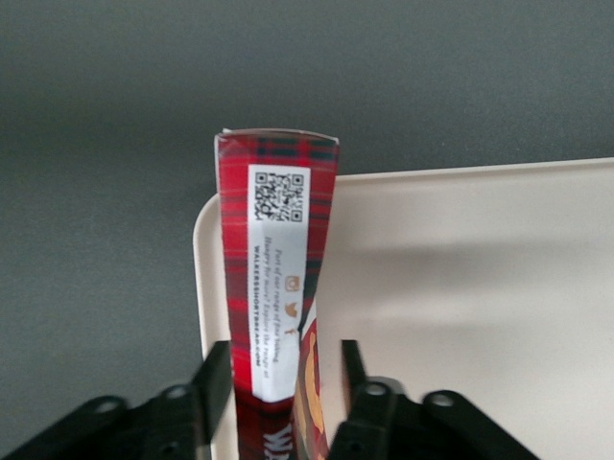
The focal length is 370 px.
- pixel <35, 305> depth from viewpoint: 222 mm.
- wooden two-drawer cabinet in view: No.
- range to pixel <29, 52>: 222 mm.
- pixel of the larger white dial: Not in view.
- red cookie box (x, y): <278, 278>
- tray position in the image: <460, 287>
